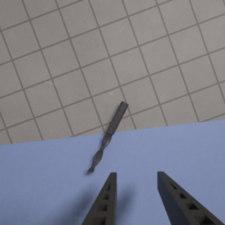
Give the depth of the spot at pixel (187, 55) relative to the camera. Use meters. Approximately 0.117 m.
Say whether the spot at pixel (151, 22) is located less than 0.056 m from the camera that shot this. No.
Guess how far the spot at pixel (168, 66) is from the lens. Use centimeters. Approximately 11.8 cm.
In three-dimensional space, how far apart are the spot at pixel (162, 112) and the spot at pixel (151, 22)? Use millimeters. Approximately 73 mm.
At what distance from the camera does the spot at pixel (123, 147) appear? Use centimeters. Approximately 12.1 cm.
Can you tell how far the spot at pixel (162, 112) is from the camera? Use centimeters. Approximately 12.0 cm.
